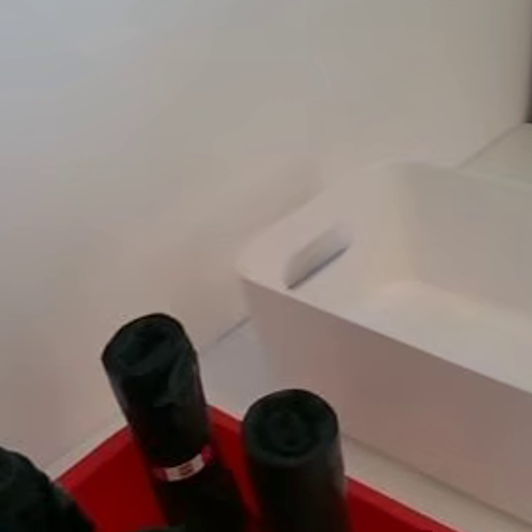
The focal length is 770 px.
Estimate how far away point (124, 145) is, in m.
0.505
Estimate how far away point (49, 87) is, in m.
0.451
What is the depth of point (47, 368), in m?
0.519
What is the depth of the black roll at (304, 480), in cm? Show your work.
True size ~ 3.7 cm
Opposite edges: (255, 489), (342, 475)
Size in the image = sqrt((342 - 255)**2 + (489 - 475)**2) = 88 px
Depth = focal length * true size / size in the image = 770 * 3.7 / 88 = 32.4 cm
